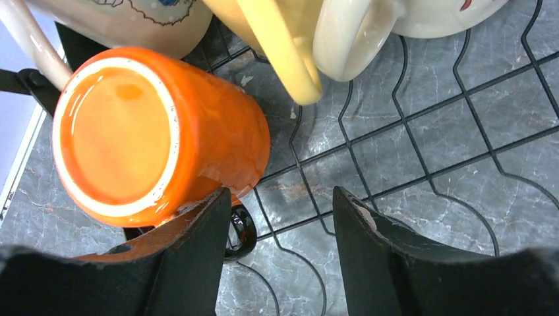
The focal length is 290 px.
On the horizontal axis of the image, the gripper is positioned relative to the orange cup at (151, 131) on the right.
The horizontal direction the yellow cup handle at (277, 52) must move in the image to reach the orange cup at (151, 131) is left.
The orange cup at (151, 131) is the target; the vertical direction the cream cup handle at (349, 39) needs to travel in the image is down.
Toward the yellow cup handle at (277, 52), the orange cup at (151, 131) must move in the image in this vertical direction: up.
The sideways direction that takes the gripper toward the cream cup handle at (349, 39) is right.
